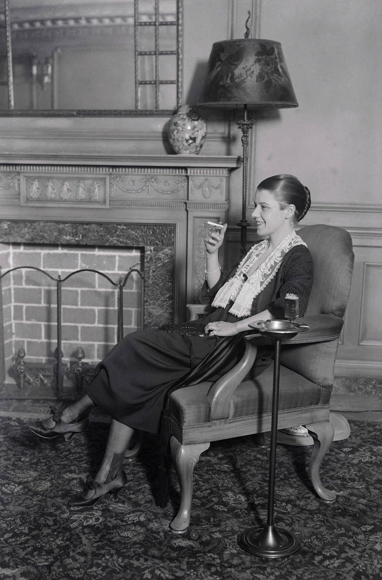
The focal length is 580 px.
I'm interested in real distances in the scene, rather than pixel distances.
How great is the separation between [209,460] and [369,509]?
741 mm

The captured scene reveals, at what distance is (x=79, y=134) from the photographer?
11.5 feet

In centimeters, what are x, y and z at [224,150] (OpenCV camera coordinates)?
(20, -83, 347)

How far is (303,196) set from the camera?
2.40m

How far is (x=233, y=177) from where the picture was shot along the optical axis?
347 cm

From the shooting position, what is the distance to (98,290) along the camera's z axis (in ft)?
12.0

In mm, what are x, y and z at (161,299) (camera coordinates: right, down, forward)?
(-181, 56, 3520)

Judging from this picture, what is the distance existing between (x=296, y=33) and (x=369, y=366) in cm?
201

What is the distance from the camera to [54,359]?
150 inches

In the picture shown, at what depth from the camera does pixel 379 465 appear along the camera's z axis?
2654mm

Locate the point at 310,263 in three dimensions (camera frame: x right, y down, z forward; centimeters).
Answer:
(48, -11, 233)

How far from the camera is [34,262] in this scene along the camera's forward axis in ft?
12.4

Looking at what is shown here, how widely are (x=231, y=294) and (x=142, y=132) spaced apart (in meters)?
1.45

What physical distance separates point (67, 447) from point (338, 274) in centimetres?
152

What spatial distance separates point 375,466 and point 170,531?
107cm

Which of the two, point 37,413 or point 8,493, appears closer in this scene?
point 8,493

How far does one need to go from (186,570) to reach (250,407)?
0.59 metres

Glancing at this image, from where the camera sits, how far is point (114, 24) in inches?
134

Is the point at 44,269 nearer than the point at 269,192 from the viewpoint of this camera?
No

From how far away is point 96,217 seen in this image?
3.47m
